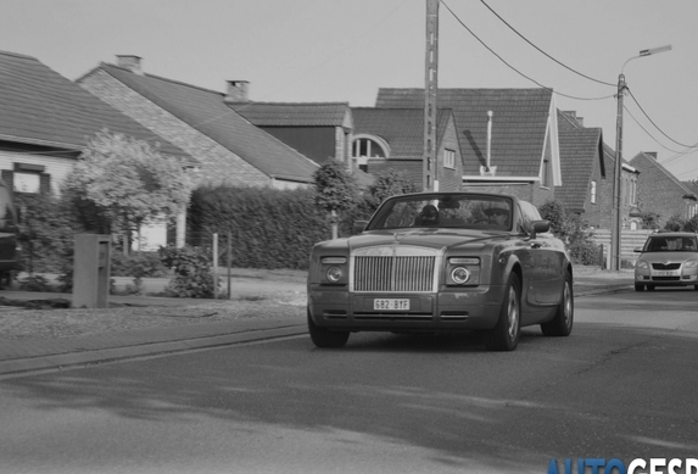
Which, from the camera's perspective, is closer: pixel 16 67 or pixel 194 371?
pixel 194 371

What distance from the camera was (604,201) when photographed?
76.6 m

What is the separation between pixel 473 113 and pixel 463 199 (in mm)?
47727

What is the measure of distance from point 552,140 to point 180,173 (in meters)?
37.3

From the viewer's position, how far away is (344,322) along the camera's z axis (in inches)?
469

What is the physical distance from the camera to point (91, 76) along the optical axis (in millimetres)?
42371

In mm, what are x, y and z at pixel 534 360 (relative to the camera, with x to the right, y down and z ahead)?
(1798, 1195, 11473)

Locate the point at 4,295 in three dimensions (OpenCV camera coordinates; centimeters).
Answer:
(-574, 97, 1973)

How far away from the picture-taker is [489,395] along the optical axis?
8961mm

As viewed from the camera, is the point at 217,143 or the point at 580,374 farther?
the point at 217,143

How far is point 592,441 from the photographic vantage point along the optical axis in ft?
23.4

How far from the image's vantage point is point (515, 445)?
7.00 m

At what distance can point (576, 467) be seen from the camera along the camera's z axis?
21.1 ft

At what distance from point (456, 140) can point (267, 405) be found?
44455mm

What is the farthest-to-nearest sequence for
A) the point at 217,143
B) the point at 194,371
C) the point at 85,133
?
the point at 217,143 > the point at 85,133 > the point at 194,371

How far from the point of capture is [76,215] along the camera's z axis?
25.7 meters

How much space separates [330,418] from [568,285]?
7841 millimetres

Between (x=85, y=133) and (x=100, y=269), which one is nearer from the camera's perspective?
(x=100, y=269)

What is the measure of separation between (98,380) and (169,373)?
0.70 meters

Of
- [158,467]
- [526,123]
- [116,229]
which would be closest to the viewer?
[158,467]

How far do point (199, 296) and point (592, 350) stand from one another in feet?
29.7

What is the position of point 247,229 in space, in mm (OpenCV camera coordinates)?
(-2885, -209, 33764)

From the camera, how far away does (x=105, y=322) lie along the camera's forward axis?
14425 millimetres
